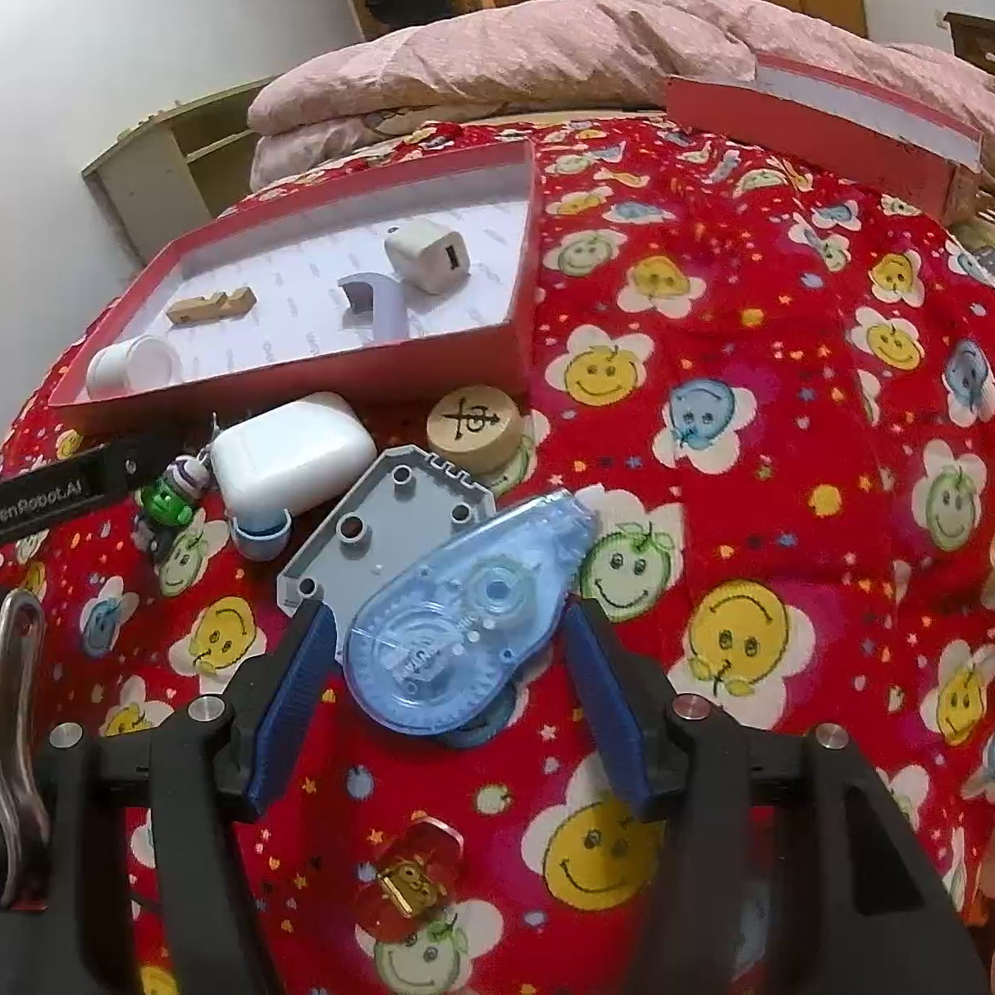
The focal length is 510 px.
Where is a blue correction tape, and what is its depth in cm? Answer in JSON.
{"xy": [435, 645], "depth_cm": 12.2}
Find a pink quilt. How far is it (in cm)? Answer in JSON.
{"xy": [321, 97], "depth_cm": 65.6}
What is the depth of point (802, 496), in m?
0.111
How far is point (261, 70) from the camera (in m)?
1.646
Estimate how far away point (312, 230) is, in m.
0.300
